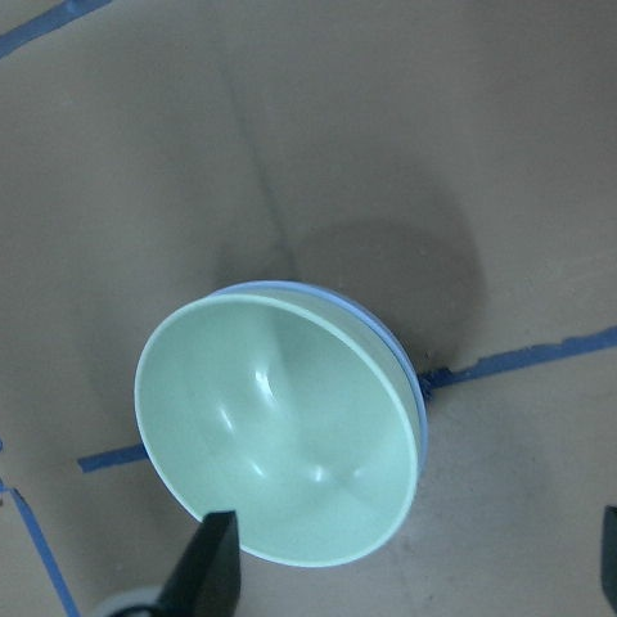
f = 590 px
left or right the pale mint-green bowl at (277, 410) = Left
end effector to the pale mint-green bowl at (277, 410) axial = 16.0 cm
